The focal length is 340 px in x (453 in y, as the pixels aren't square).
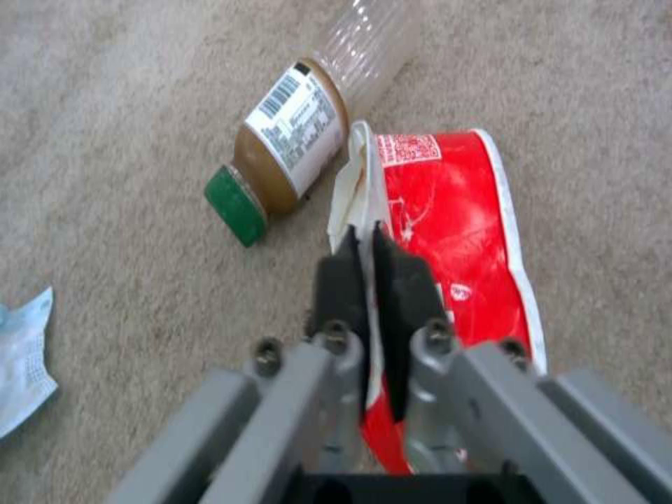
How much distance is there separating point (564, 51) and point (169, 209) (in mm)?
303

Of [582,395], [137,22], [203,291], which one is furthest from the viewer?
[137,22]

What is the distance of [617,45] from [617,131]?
2.26 inches

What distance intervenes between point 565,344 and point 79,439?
0.28m

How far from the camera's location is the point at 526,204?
0.20 m

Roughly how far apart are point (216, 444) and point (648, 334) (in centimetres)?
19.2

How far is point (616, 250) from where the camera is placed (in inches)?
6.90

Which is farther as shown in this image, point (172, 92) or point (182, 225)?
point (172, 92)

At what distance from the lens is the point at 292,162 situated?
20.5 cm

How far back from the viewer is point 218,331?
0.22 m

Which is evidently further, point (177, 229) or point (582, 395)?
point (177, 229)

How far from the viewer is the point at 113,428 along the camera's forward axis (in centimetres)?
21.0

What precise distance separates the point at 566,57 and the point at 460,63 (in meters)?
0.07

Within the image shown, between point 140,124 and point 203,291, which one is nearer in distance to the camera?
point 203,291

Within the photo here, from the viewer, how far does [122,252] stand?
267mm

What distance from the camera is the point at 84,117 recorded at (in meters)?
0.36

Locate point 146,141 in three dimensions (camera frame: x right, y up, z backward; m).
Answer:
(-0.176, 0.078, -0.315)

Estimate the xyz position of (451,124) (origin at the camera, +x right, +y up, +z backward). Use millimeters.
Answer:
(79, 66, -233)

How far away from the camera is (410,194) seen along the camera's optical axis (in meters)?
0.17

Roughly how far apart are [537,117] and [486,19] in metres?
0.09

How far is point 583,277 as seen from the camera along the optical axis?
0.17 meters

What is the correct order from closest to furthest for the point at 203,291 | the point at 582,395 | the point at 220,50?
1. the point at 582,395
2. the point at 203,291
3. the point at 220,50

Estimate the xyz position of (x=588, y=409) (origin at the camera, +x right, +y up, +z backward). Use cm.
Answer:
(5.0, -2.3, -6.7)
